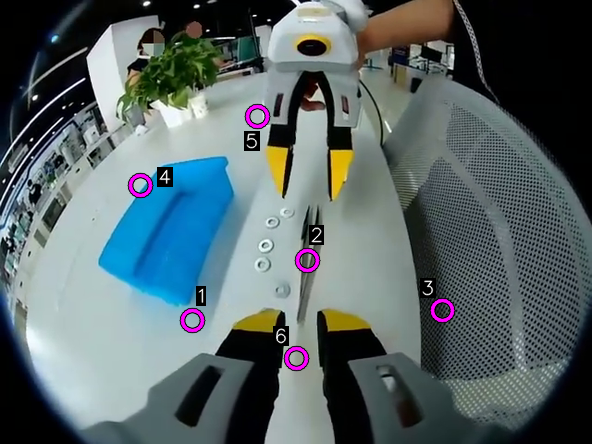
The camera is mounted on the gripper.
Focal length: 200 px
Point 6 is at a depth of 0.119 m.
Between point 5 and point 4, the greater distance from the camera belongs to point 5.
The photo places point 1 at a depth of 0.139 m.
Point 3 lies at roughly 0.133 m from the camera.
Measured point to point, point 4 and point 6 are 0.410 m apart.
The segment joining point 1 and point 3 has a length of 0.232 m.
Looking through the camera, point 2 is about 0.174 m away.
